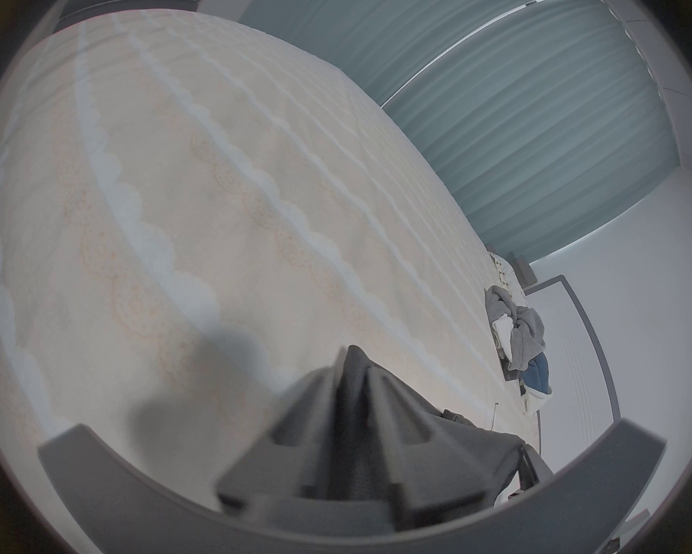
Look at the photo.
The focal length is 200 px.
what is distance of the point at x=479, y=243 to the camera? roughly 0.90 m
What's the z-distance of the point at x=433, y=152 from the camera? roughly 1.11 m
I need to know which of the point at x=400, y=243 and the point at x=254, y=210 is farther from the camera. the point at x=400, y=243
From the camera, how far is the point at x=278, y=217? roughly 0.11 m
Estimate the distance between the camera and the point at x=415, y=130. roughly 1.06 m
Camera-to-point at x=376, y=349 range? roughly 0.12 m
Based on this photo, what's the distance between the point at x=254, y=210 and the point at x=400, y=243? roughly 0.15 m
